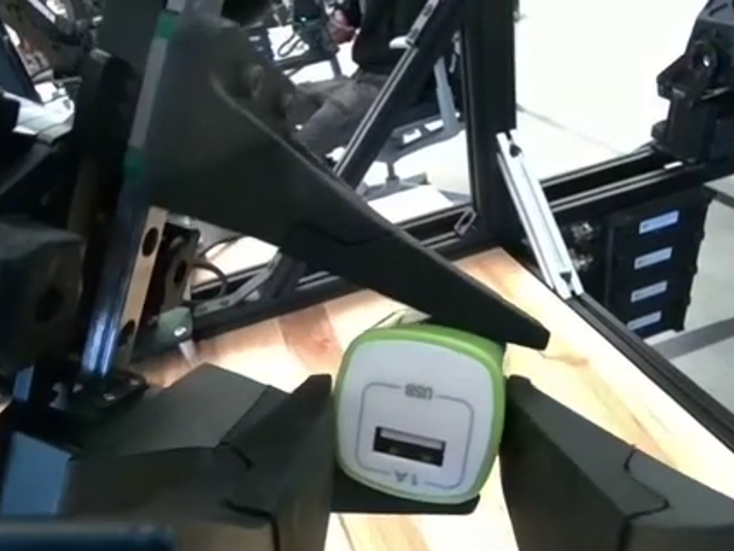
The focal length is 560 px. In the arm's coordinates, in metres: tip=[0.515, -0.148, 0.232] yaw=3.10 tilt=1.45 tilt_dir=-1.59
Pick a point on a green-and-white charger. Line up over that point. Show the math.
Green-and-white charger: pixel (420, 398)
Going straight down, the gripper lands at: (419, 412)
Gap right in the image: about 0.002 m
Gap up in the image: about -0.014 m (measured in the arm's xy plane; from this camera angle, the point appears above the landing spot)
Image right, in the arm's axes = (cos(yaw), sin(yaw)) = (cos(3.10), sin(3.10)) = (-0.999, 0.042)
Image up, in the arm's axes = (-sin(yaw), cos(yaw)) = (-0.042, -0.999)
Move = gap right * image right + gap up * image up = 0.002 * (-0.999, 0.042) + (-0.014) * (-0.042, -0.999) = (-0.001, 0.014) m
Goal = tip + move = (0.515, -0.148) + (-0.001, 0.014) = (0.514, -0.134) m
Distance to move = sqrt((-0.001)^2 + 0.014^2) = 0.014 m
Lined up before moving (within 0.02 m)? 0.014 < 0.02, so yes
